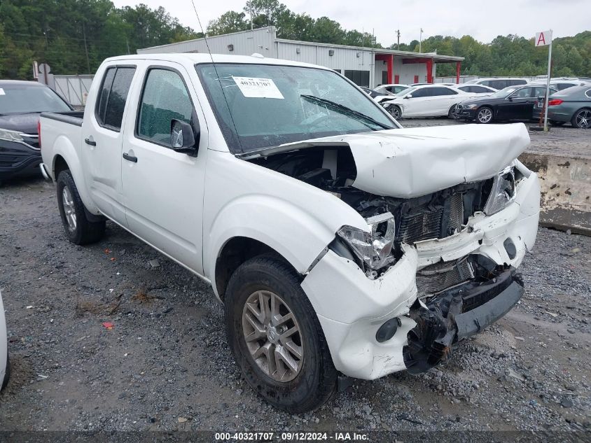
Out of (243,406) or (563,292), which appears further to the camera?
(563,292)

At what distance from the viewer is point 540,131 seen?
15.1 meters

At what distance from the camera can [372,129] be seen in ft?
12.0

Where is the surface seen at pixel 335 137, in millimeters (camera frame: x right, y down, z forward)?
(242, -514, 2895)

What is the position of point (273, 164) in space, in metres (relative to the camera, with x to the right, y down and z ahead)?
(-0.14, -0.36, 3.00)

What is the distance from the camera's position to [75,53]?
64.5 m

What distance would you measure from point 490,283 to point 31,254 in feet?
15.3

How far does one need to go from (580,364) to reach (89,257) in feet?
14.8

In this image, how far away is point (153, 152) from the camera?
11.4ft

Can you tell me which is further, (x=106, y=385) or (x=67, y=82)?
(x=67, y=82)

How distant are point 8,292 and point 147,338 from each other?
65.3 inches

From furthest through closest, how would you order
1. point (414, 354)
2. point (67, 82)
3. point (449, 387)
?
point (67, 82), point (449, 387), point (414, 354)

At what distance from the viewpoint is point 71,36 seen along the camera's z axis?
66.9 m

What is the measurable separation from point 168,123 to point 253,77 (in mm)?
711

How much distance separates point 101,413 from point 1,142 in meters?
6.93

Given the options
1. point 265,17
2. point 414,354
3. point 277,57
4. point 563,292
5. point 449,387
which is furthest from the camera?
point 265,17

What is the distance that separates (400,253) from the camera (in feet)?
8.13

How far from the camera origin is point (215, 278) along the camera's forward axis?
9.75 feet

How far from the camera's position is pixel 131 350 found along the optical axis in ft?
10.9

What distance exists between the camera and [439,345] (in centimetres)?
239

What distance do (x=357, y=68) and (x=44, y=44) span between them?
47850 millimetres

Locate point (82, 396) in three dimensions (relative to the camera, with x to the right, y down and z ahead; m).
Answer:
(-1.28, 1.05, 2.85)
